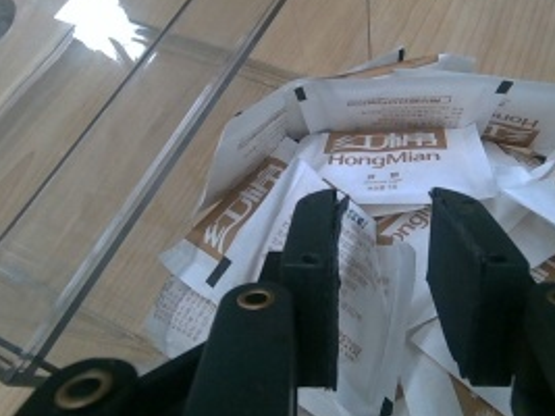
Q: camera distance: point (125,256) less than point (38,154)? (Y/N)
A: Y
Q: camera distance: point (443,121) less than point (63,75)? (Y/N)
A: Y
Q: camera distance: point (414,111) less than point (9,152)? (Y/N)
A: Y
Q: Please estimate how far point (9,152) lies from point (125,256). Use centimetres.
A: 9.6 cm
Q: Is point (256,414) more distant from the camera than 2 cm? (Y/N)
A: Y
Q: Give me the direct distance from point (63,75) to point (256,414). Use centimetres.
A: 27.0 cm
